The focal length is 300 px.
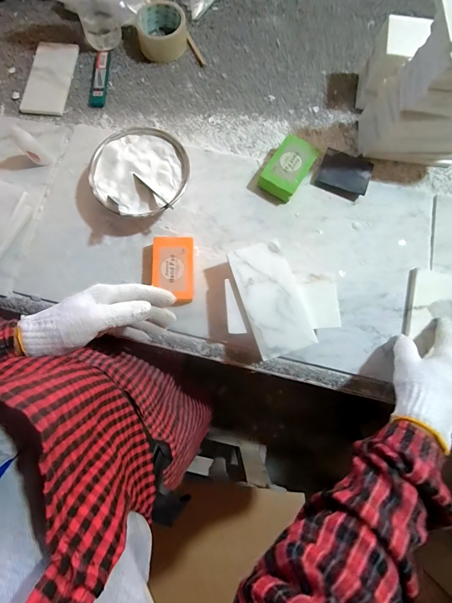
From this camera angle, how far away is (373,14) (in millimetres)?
549

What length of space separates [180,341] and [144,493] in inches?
7.27

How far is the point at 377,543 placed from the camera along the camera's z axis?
286 mm

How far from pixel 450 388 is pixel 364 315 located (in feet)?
0.43

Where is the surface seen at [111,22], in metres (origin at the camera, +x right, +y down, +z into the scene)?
(-0.208, -0.504, 0.467)

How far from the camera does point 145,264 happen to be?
1.472ft

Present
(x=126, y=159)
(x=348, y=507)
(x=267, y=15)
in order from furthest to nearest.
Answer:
1. (x=267, y=15)
2. (x=126, y=159)
3. (x=348, y=507)

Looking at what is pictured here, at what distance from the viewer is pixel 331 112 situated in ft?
1.69

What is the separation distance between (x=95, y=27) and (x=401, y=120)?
1.765 feet

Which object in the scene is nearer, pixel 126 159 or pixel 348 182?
pixel 126 159

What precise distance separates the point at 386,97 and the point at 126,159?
1.287ft

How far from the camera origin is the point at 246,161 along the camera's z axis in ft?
1.57

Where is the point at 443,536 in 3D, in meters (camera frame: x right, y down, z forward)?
(0.738, 0.794, 1.209)

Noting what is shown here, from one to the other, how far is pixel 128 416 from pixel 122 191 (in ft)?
1.01

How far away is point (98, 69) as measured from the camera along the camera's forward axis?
1.571 feet

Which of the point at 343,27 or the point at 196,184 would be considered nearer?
the point at 196,184

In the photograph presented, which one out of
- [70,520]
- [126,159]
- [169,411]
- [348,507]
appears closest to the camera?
[70,520]

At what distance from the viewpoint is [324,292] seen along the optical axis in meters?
0.42

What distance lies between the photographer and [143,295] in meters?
0.34

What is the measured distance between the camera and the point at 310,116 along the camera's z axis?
512 millimetres

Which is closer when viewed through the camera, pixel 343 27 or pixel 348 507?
pixel 348 507

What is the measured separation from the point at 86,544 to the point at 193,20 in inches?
29.87

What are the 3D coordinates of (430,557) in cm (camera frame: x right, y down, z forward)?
(70.7, 88.5, 123.6)
